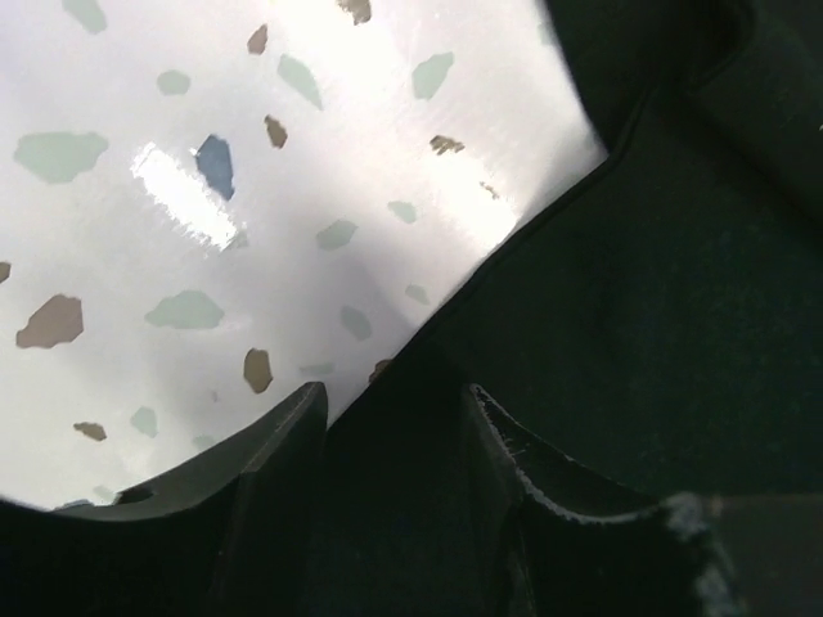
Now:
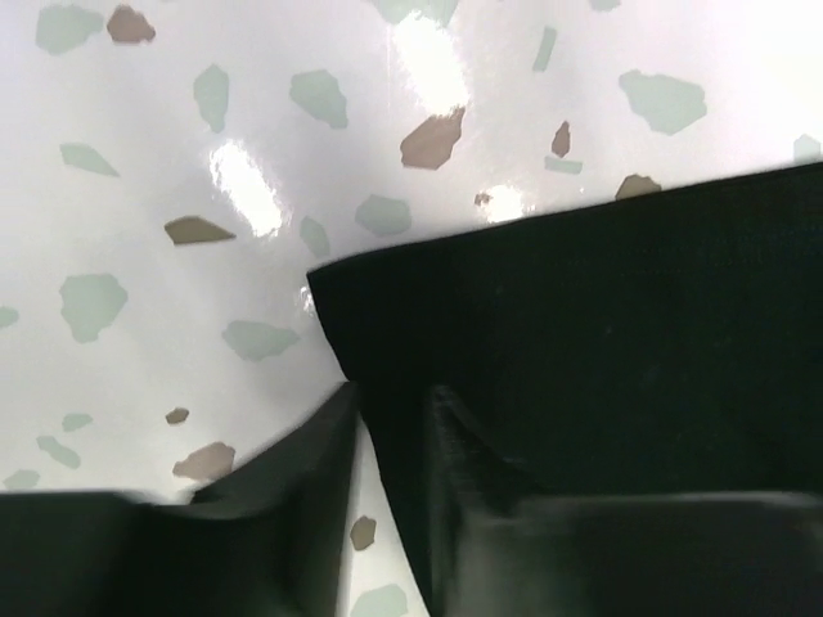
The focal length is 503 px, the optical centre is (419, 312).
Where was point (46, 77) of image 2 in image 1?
out of view
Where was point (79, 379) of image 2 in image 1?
out of view
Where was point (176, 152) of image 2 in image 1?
out of view
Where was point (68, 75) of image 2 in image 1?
out of view
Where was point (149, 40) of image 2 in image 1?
out of view
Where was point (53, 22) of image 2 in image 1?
out of view
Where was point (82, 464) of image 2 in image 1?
out of view
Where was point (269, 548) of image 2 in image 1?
on the gripper
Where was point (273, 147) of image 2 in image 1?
out of view
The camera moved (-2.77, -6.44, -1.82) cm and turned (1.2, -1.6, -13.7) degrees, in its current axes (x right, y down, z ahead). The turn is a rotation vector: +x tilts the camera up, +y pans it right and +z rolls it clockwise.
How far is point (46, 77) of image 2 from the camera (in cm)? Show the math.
Match in image 1: out of view, so can't triangulate
Depth ≈ 12.4 cm
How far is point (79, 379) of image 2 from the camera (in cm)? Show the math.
Match in image 1: out of view, so can't triangulate
Depth ≈ 14.6 cm
